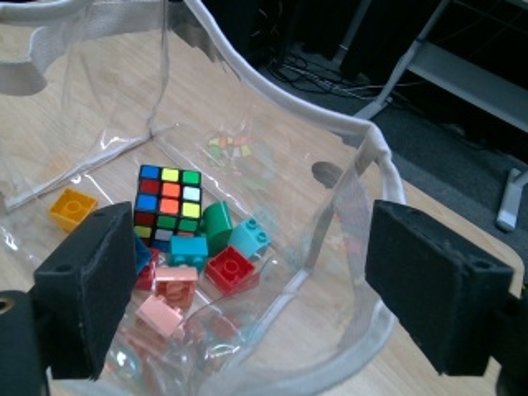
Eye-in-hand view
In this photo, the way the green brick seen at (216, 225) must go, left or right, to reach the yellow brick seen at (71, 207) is left.
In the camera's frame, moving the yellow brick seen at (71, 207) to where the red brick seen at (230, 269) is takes 142 mm right, 57 mm down and 2 mm forward.
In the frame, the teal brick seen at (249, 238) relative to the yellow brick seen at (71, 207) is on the right.
